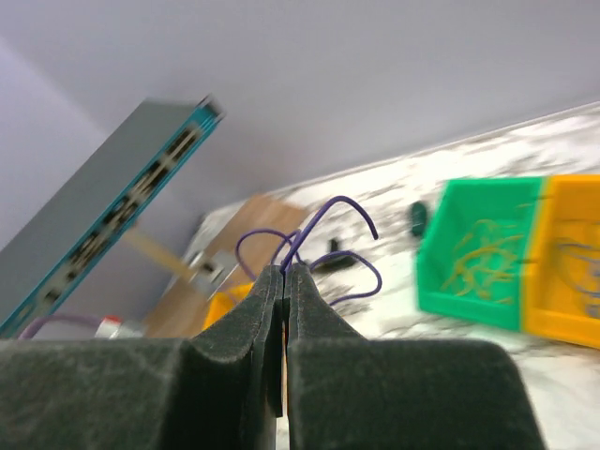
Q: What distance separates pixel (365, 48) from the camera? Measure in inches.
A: 23.2 inches.
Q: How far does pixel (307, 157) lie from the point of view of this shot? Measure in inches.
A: 32.0 inches.
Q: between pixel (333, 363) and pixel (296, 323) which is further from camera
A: Pixel (296, 323).
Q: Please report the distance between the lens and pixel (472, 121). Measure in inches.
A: 25.5 inches.
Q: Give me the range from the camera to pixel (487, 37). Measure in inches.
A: 21.1 inches.
